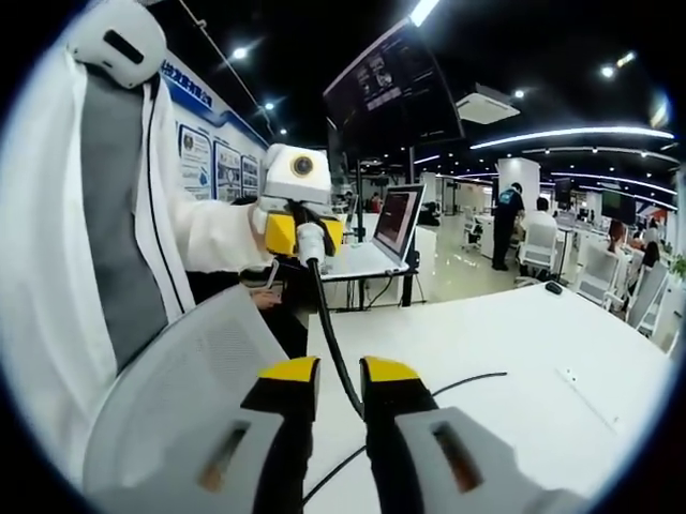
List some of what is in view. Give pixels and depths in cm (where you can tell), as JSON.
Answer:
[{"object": "cable", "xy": [327, 321]}, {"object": "gland", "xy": [310, 244], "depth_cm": 14.8}]

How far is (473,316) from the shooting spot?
613 millimetres

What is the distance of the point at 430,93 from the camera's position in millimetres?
411

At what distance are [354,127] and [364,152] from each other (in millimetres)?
110

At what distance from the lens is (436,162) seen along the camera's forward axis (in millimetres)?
4859

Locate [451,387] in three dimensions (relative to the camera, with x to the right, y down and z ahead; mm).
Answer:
(218, 257, 364)

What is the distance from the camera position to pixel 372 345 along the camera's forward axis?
0.529m

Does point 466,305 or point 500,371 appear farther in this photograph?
point 466,305

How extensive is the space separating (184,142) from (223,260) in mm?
2035

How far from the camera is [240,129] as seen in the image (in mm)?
2818

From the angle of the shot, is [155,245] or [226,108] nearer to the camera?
[155,245]

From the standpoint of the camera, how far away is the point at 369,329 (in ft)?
1.965

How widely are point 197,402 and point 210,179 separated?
100.28 inches

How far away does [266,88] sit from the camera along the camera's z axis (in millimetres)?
2469

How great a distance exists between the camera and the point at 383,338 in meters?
0.552

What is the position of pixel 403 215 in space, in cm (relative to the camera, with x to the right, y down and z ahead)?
(18.9, -13.6, 68.3)

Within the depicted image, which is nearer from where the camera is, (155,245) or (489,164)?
(155,245)

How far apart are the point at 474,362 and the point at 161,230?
0.643m
